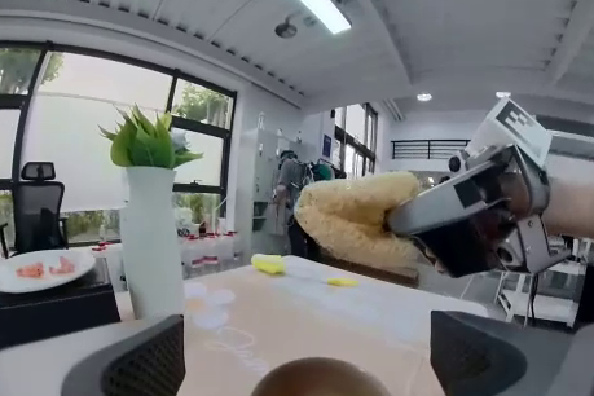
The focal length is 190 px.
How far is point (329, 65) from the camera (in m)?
2.35
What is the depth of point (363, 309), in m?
0.36
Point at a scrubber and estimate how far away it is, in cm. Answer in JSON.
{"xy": [352, 218], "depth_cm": 14.0}
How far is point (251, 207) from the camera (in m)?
2.39
